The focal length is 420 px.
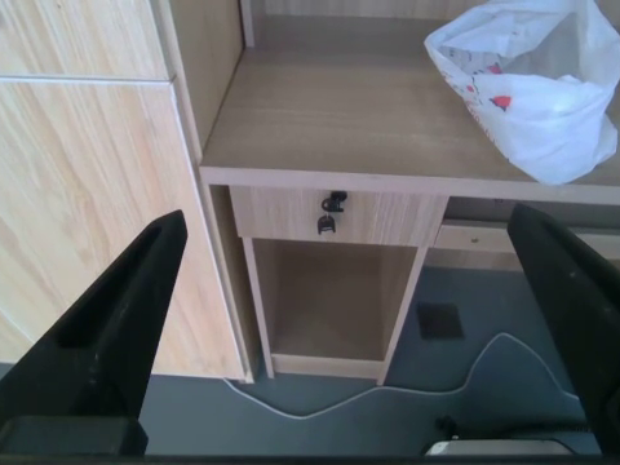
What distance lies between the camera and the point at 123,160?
19.01 inches

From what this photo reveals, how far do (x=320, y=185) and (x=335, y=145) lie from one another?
2.30 inches

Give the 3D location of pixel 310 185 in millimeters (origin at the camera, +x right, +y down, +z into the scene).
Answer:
(0, -54, 494)

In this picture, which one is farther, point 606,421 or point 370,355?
point 370,355

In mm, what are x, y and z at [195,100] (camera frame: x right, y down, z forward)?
(-125, -144, 463)

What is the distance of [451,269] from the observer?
1.14 m

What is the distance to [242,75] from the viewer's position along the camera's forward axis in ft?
2.02

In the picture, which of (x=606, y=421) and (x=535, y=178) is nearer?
(x=606, y=421)

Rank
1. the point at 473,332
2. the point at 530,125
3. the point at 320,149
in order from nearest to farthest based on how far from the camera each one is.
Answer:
the point at 530,125
the point at 320,149
the point at 473,332

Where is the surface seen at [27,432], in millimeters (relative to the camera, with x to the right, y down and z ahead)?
(-44, 31, 65)

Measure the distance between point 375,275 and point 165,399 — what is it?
1.787 ft

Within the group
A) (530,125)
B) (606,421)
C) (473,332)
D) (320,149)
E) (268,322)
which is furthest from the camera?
(473,332)

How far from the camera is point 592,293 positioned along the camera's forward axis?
0.10 metres

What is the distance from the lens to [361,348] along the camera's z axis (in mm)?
900

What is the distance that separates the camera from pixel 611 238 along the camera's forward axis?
22.01 inches

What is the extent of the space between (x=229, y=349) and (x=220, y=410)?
0.20 meters

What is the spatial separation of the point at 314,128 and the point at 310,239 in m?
0.15

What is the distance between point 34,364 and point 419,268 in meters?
0.61

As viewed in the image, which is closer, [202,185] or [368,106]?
[202,185]

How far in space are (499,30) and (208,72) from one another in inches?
16.68

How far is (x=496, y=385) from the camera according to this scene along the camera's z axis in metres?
0.95

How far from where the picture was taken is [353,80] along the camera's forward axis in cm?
61.3

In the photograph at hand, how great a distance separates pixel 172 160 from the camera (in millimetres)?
481
